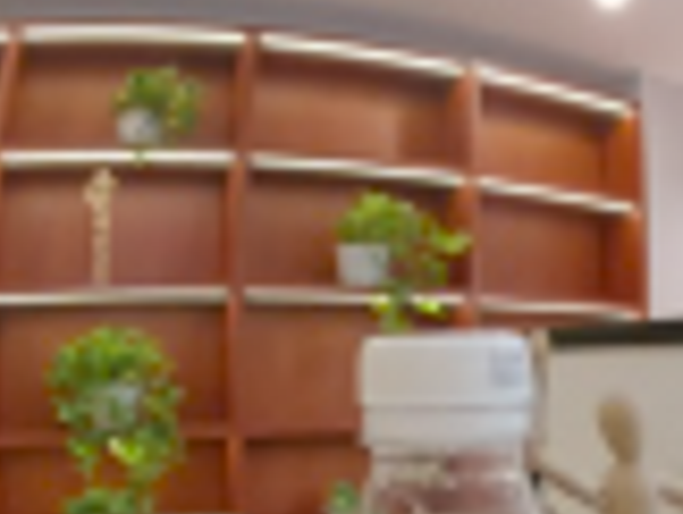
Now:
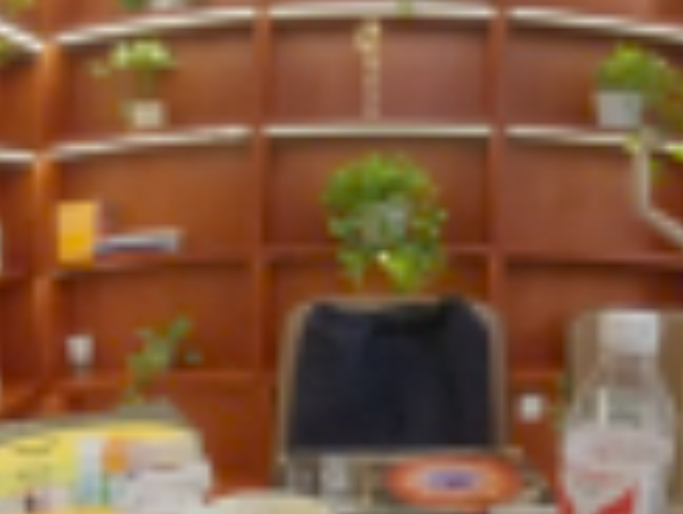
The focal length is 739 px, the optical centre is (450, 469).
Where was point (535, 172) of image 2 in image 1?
[274, 338]
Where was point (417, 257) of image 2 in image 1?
[152, 443]
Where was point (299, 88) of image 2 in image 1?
[26, 250]
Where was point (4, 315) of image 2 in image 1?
out of view
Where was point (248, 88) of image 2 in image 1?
out of view
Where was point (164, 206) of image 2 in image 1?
out of view
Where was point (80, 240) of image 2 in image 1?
out of view
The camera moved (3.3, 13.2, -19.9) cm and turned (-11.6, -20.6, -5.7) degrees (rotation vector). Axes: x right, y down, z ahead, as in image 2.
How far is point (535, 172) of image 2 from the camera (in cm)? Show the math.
Same point in image 1: (274, 338)
Lens distortion: too large to triangulate
Depth ≈ 245.3 cm
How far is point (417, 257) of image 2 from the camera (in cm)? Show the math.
Same point in image 1: (152, 443)
Lens distortion: too large to triangulate
Depth ≈ 228.7 cm
